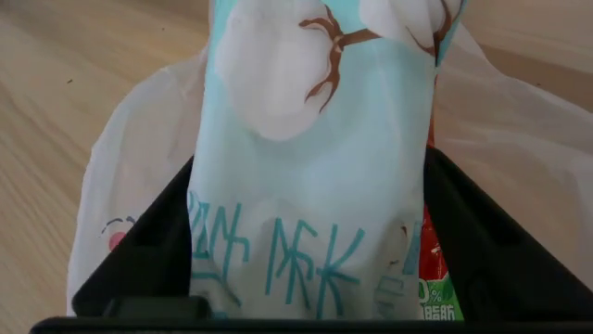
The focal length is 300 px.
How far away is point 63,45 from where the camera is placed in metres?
0.409

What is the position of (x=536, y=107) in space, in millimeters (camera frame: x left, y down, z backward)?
(-256, -62, -324)

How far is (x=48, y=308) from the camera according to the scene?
0.211 metres

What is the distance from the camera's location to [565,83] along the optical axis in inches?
13.25

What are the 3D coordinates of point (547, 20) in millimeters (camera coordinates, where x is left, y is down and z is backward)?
(-257, -149, -312)

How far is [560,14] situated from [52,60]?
58.4 centimetres

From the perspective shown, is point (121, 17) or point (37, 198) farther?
point (121, 17)

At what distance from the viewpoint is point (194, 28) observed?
0.430 metres

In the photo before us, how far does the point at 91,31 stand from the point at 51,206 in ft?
0.971

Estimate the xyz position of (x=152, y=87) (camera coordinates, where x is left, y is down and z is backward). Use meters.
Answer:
(0.083, -0.045, -0.175)

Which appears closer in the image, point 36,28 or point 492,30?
point 492,30

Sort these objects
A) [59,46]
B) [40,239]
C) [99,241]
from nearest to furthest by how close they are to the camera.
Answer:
[99,241] → [40,239] → [59,46]

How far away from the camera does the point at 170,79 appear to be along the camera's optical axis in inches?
7.14

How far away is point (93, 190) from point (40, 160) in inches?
8.21

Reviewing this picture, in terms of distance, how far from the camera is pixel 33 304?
21.3cm

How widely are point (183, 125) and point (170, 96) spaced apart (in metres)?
0.019

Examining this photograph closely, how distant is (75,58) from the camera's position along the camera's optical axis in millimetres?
390

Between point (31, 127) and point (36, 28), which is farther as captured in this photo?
point (36, 28)

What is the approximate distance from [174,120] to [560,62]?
0.397 m

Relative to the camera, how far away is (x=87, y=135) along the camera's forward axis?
0.307m

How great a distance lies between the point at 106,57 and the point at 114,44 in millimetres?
29

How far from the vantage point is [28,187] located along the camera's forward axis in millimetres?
271

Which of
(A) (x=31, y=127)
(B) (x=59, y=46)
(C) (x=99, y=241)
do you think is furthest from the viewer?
(B) (x=59, y=46)
